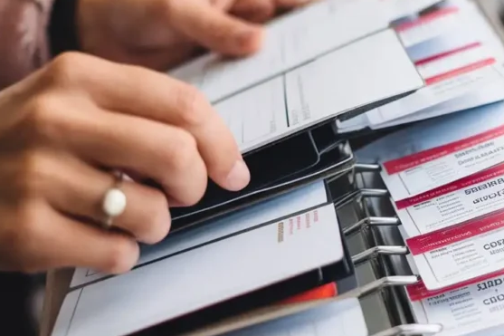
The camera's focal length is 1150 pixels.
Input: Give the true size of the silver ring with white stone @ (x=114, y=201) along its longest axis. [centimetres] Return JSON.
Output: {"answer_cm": 2.0}
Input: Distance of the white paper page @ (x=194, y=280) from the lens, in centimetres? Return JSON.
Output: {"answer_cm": 41.5}
